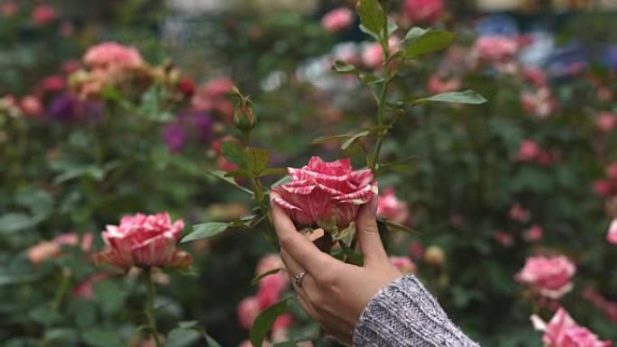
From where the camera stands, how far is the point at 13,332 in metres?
2.24

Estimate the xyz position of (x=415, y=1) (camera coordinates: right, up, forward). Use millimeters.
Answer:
(242, 390, 2338)

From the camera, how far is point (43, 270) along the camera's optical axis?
2023 mm

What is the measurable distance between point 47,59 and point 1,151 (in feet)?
3.99

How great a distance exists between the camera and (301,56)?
3205mm

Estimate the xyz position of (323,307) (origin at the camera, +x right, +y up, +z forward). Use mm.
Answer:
(15, -133, 1019)

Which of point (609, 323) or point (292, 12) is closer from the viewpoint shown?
point (609, 323)

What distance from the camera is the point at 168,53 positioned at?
248 centimetres

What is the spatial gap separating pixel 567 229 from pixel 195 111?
3.36ft

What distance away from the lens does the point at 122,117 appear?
2.48 meters

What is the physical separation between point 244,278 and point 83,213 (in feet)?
3.47

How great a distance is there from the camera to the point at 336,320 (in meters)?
1.03

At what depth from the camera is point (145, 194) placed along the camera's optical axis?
2.41 metres

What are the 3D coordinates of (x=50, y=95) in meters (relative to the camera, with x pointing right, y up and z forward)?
(-0.74, 0.22, 2.96)

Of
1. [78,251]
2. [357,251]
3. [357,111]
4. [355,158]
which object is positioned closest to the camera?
[357,251]

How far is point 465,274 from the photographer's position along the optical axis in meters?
2.27

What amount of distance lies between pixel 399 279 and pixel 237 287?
1.98 m

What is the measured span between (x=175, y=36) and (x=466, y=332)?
2.56 metres

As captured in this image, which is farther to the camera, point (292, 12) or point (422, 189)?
point (292, 12)

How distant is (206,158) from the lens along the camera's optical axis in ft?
8.98

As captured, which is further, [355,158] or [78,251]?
[355,158]

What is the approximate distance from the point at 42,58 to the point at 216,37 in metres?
0.69

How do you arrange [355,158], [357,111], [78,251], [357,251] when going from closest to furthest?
1. [357,251]
2. [78,251]
3. [355,158]
4. [357,111]
